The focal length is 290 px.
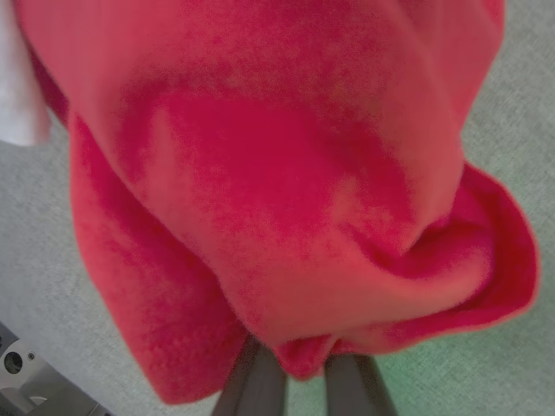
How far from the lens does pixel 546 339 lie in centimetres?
9.5

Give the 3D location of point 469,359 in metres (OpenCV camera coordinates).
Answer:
(0.071, 0.057, 0.098)

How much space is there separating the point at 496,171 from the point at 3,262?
185 millimetres

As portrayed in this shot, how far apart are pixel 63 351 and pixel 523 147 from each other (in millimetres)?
190

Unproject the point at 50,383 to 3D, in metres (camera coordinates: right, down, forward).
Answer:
(-0.281, 0.217, 0.359)

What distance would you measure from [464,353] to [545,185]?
6.8cm

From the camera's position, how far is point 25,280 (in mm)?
112

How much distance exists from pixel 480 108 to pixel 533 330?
0.085 metres

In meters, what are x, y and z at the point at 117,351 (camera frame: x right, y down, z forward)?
(-0.062, 0.056, 0.114)

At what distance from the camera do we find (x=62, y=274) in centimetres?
11.1

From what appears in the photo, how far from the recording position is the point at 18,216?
0.110 m

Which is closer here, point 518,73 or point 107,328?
point 518,73

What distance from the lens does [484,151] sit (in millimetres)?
92

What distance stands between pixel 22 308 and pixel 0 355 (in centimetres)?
38.7

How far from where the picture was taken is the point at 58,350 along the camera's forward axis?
0.381 feet

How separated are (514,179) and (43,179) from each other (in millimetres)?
170

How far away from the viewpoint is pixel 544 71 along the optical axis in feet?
0.293

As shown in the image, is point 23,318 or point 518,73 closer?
point 518,73

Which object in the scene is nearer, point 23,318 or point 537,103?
point 537,103

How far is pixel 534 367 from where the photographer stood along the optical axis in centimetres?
9.6

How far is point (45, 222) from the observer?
10.9 cm
